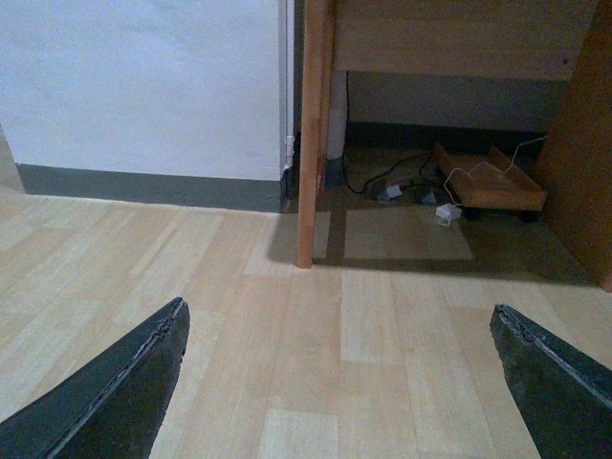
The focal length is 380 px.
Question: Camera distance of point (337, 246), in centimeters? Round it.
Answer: 108 cm.

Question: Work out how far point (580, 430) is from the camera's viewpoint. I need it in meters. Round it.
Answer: 0.07 m.

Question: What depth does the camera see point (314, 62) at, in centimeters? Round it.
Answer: 76 cm.

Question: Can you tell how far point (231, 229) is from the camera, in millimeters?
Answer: 1140 mm.

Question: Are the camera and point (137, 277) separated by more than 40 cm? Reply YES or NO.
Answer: YES.

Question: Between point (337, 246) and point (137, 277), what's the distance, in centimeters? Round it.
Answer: 53 cm.

